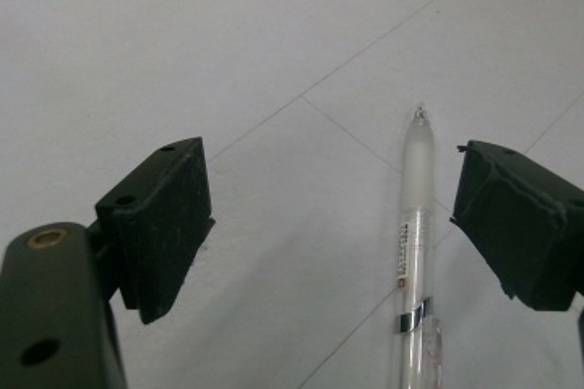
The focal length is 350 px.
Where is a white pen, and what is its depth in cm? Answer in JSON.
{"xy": [422, 373], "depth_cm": 10.9}
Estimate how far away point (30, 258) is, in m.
0.064
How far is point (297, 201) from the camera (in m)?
0.144
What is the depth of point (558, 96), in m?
0.158
